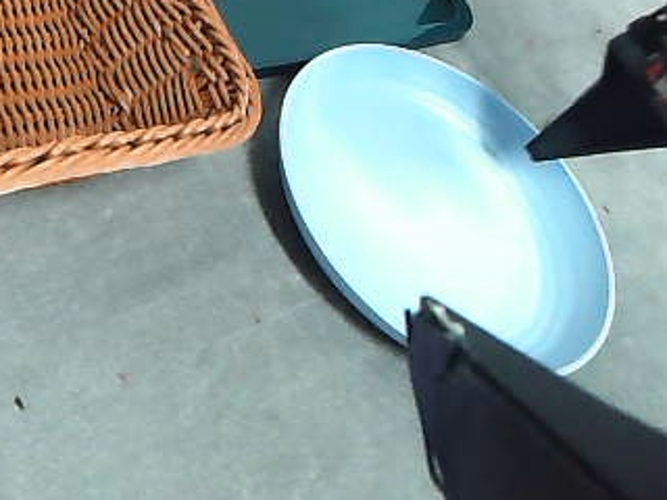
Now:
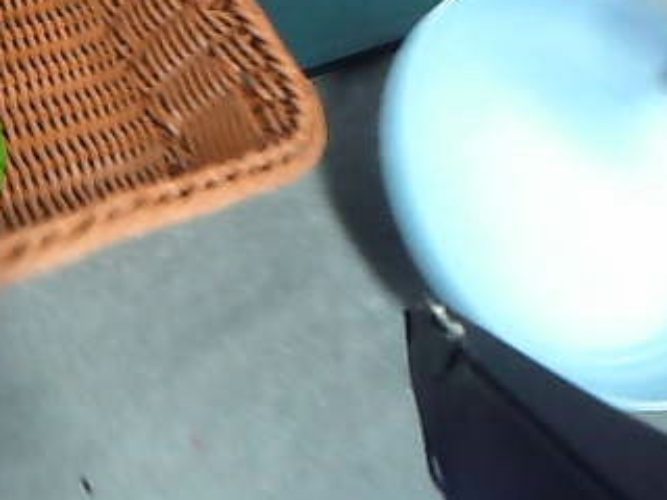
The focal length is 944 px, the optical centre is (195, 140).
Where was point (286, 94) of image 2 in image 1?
[229, 75]
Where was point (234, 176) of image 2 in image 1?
[177, 136]
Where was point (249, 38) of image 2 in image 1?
[199, 25]
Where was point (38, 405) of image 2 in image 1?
out of view
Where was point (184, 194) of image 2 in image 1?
[131, 145]
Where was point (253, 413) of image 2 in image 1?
[176, 359]
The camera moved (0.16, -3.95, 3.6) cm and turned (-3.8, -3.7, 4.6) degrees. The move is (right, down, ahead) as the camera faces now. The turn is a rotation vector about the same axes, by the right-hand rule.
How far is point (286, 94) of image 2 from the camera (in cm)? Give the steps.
Same point in image 1: (229, 75)
Lens distortion: small
With the camera's turn undone = (229, 75) rotated by (3.8, 3.7, -4.6) degrees = (283, 6)
Disparity in y = 6 − 94 = -88 px
Pixels from centre = 6 − 140 = -134 px
Depth = (focal length × move down − pixels from centre × move ahead) / disparity = (944 × (-3.95) − (-134) × 3.6) / (-88) = (-3728.8 − (-482.4)) / (-88) = -3246.4 / (-88) = 36.9 cm
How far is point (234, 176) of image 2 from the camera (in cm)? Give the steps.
Same point in image 1: (177, 136)
Lens distortion: small
With the camera's turn undone = (177, 136) rotated by (3.8, 3.7, -4.6) degrees = (235, 72)
Disparity in y = 72 − 176 = -104 px
Pixels from centre = 72 − 140 = -68 px
Depth = (focal length × move down − pixels from centre × move ahead) / disparity = (944 × (-3.95) − (-68) × 3.6) / (-104) = (-3728.8 − (-244.8)) / (-104) = -3484 / (-104) = 33.5 cm
